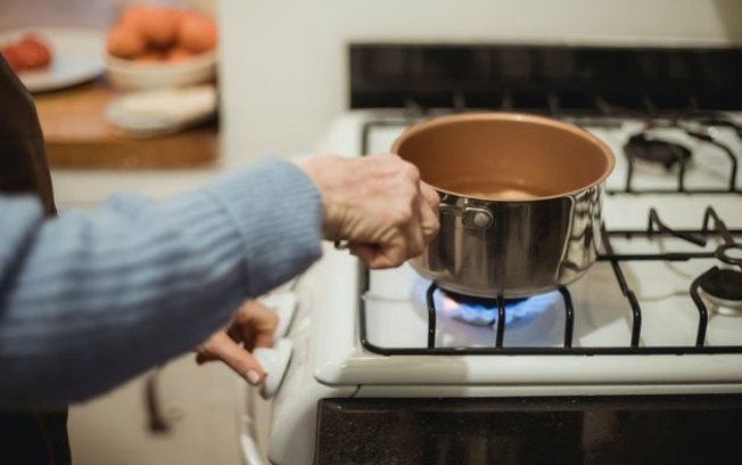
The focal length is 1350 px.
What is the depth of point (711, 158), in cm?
136.2
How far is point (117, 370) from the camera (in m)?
0.836
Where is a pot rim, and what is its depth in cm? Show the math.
Location: (519, 119)
Edge pixels: (405, 130), (615, 160)
Apparent span = √((615 − 405)² + (160 − 130)²) = 212 px
Real span ≈ 18.2 cm
Distance = focal length × real span ÷ apparent span = 1350 × 18.2 ÷ 212 = 115.9 cm
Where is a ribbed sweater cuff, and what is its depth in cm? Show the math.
Location: (272, 220)
Edge pixels: (258, 162), (286, 279)
Apparent span = √((286 − 258)² + (279 − 162)²) = 120 px
Real span ≈ 7.9 cm
Distance = focal length × real span ÷ apparent span = 1350 × 7.9 ÷ 120 = 88.9 cm
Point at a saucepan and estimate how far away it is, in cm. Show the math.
Location: (510, 201)
Edge pixels: (403, 132), (596, 255)
Apparent span = √((596 − 403)² + (255 − 132)²) = 229 px
Real span ≈ 18.2 cm
Distance = focal length × real span ÷ apparent span = 1350 × 18.2 ÷ 229 = 107.3 cm
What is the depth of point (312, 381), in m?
1.052
